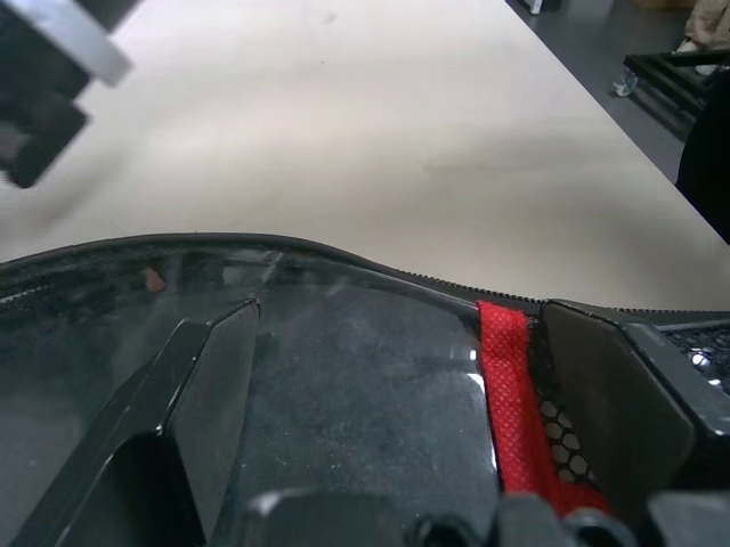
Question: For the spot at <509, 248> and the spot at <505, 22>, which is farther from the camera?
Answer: the spot at <505, 22>

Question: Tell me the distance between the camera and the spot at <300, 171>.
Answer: 19.7 centimeters

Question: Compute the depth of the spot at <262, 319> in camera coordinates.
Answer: 12.2 centimeters

